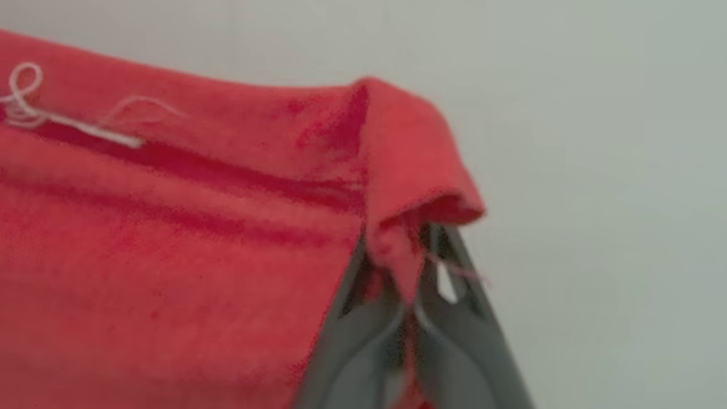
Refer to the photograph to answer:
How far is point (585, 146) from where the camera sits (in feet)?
0.755

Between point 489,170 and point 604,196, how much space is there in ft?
0.157

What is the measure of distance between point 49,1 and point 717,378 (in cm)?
32.9

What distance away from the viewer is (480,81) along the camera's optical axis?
8.70 inches

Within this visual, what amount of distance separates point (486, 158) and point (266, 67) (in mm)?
90

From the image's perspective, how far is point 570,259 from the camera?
0.258 meters

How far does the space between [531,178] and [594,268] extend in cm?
5.3

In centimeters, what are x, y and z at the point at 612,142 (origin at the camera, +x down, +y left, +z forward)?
(-2.4, -9.6, 22.8)

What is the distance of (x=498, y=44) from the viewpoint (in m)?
0.214

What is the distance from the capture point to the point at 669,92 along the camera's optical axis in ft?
0.710

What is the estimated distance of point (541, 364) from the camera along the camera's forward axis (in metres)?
0.290

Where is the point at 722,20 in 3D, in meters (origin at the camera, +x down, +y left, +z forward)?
(-0.064, -0.124, 0.202)

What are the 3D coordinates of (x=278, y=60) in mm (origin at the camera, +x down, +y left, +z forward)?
(-53, 31, 225)

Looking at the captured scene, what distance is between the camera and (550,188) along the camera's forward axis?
241mm

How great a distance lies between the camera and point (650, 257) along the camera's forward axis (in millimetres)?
253

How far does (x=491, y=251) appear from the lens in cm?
26.0

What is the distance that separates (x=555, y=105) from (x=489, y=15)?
0.042 m

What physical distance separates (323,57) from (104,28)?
80 millimetres
